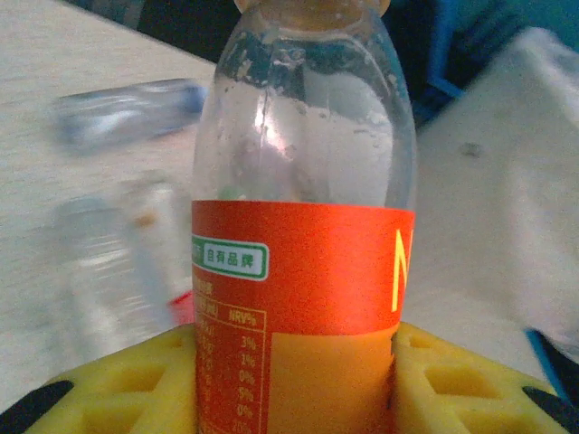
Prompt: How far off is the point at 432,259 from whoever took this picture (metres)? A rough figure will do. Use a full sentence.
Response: The point at 432,259 is at a depth of 0.32 m.

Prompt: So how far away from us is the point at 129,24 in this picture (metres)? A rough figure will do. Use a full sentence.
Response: The point at 129,24 sits 0.47 m from the camera.

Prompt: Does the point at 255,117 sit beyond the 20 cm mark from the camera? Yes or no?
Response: No.

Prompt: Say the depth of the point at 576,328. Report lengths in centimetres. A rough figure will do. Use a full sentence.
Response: The camera is separated from the point at 576,328 by 28 cm.

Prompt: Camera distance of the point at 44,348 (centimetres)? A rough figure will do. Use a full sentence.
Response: The point at 44,348 lies at roughly 26 cm from the camera.

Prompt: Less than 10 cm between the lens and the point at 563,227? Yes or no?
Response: No.

